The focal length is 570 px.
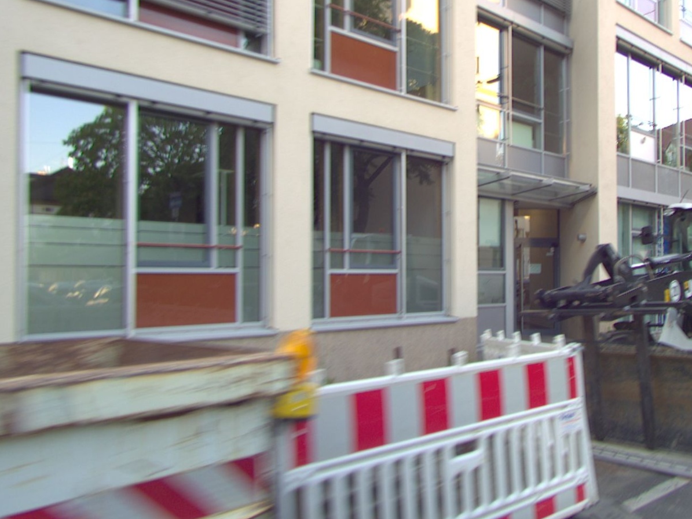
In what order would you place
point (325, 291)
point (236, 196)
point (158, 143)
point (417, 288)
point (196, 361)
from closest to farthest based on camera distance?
1. point (196, 361)
2. point (325, 291)
3. point (236, 196)
4. point (158, 143)
5. point (417, 288)

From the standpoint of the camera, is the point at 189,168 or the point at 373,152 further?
the point at 189,168

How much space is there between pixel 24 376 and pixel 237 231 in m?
3.44

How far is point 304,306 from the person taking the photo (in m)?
7.32

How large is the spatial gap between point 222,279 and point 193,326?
0.62 meters

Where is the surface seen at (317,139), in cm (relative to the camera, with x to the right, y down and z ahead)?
(-37, -152, 769)

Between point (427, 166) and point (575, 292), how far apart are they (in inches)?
211

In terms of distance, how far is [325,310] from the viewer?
772 centimetres

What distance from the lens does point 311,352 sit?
7346 millimetres

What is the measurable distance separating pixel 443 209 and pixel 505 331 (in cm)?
418

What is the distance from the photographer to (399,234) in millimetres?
10256

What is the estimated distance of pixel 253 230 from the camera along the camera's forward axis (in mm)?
7180

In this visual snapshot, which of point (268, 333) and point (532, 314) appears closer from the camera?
point (532, 314)

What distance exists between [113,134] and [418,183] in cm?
480

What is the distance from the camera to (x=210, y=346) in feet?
21.6

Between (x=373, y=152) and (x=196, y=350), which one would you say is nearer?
(x=196, y=350)

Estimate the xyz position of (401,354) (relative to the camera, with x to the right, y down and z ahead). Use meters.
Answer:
(0.80, 1.31, 8.17)

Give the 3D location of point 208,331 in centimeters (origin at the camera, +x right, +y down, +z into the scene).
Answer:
(-157, 80, 677)

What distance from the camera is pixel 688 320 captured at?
6.20 meters

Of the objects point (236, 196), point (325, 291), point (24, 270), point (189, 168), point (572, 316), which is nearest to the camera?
point (572, 316)

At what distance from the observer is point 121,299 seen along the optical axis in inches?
249

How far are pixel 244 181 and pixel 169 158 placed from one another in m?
2.85

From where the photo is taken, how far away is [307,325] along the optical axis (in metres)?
7.35
